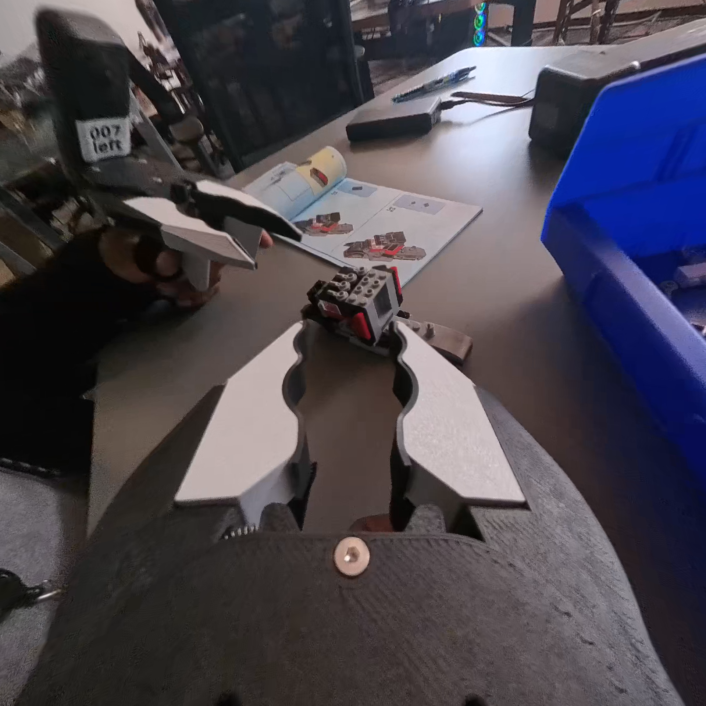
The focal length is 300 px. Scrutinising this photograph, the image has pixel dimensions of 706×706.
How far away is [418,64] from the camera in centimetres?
321.3

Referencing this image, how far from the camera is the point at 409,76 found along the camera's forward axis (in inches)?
127.78

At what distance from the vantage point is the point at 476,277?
231 mm

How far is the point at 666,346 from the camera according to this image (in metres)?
0.115

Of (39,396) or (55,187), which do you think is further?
(55,187)

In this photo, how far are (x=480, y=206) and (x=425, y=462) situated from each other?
0.938ft

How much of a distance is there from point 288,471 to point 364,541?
0.081ft

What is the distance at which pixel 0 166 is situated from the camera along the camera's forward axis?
1195 mm

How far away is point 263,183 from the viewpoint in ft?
1.495

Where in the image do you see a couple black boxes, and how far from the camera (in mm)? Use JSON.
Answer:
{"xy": [393, 118], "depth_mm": 407}

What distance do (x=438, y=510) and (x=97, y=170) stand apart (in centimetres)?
31.3

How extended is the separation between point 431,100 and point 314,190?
0.746 feet

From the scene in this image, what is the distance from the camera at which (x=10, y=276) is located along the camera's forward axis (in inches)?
120.63

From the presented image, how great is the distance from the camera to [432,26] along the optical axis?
931mm

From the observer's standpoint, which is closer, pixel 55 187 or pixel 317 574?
pixel 317 574

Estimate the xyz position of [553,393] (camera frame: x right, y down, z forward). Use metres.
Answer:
(0.113, 0.023, 0.166)

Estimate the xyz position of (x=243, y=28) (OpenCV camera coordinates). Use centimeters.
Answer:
(-25.4, -75.5, 68.9)

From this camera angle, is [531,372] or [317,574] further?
[531,372]
